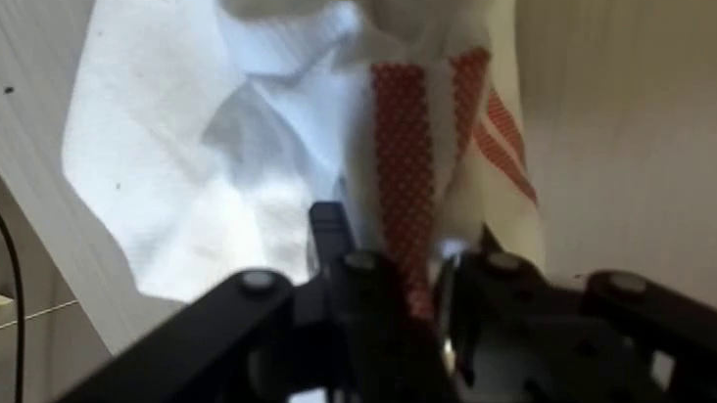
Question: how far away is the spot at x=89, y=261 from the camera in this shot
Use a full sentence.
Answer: In camera coordinates, the spot at x=89, y=261 has a depth of 0.283 m.

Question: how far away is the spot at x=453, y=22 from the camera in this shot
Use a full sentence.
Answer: In camera coordinates, the spot at x=453, y=22 has a depth of 0.154 m.

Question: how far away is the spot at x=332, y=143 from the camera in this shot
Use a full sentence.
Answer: In camera coordinates, the spot at x=332, y=143 has a depth of 0.148 m.

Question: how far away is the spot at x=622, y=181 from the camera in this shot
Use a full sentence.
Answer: In camera coordinates, the spot at x=622, y=181 has a depth of 0.372 m.

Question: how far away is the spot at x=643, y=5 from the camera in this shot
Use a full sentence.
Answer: In camera coordinates, the spot at x=643, y=5 has a depth of 0.299 m.

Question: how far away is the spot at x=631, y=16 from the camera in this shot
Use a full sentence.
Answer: In camera coordinates, the spot at x=631, y=16 has a depth of 0.300 m.

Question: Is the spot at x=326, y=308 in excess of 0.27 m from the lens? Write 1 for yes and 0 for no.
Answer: 0

